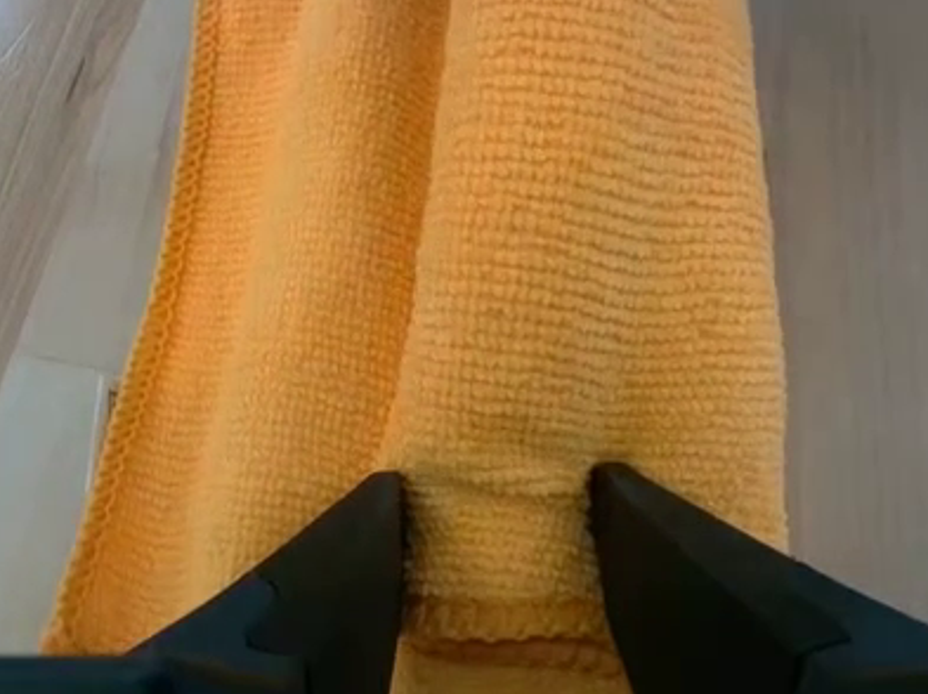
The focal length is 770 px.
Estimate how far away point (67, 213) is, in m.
0.147
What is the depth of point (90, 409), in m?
0.137
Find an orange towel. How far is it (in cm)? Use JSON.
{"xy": [466, 305], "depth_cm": 10.2}
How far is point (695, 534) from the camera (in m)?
0.082
